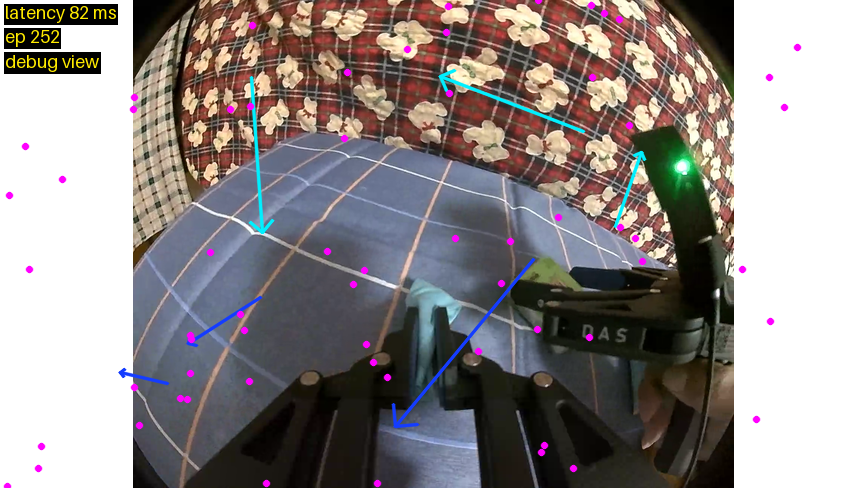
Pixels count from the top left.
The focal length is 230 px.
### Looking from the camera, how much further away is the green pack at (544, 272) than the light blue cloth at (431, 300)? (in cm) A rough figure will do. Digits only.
3

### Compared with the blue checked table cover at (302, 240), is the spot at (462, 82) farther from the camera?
yes

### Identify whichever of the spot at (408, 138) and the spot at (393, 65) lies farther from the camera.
spot at (408, 138)

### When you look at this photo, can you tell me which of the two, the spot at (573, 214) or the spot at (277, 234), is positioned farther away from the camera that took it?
spot at (573, 214)

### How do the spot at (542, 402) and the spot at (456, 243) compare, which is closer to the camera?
spot at (542, 402)

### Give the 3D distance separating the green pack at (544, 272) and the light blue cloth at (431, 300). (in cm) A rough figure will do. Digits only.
10

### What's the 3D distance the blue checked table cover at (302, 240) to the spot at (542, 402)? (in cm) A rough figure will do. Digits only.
19

